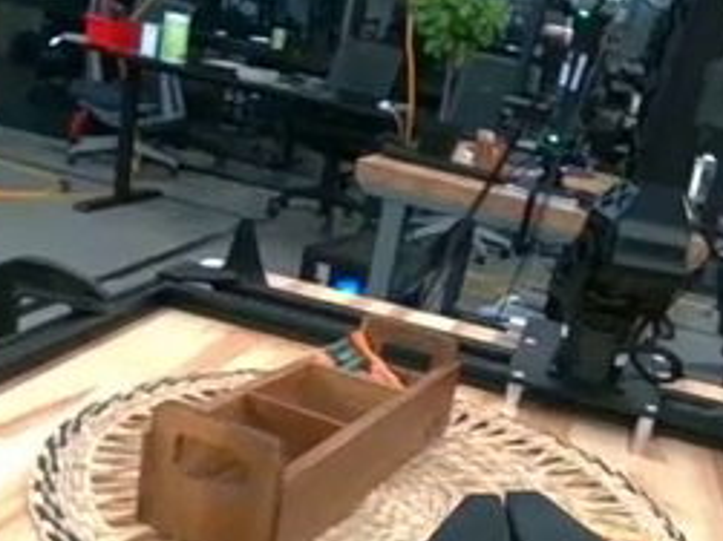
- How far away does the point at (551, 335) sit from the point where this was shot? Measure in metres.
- 0.837 metres
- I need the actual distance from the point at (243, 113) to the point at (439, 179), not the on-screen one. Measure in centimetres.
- 277.3 centimetres
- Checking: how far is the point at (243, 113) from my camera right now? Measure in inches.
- 184.5 inches
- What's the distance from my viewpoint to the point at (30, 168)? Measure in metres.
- 4.840 metres
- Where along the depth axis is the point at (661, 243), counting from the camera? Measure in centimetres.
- 68.9 centimetres
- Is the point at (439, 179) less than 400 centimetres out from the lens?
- Yep
